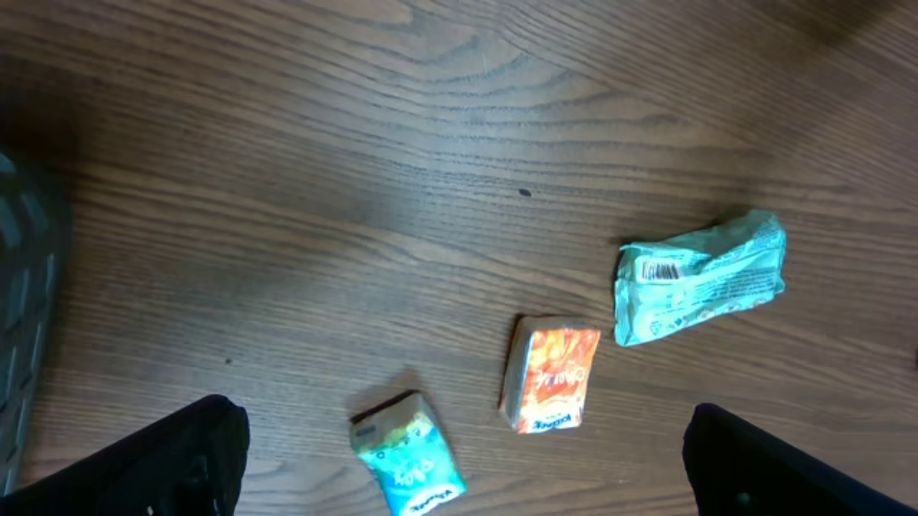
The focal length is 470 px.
Question: Mirror this picture across its horizontal midline: is the teal packet at (696,277) now left or right of centre? Answer in JSON.
Answer: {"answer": "right"}

Question: If someone named the wrong side of the orange packet at (555,341) for the teal packet at (696,277) from the camera's view, which side would a correction say: right or left? Answer in JSON.
Answer: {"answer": "right"}

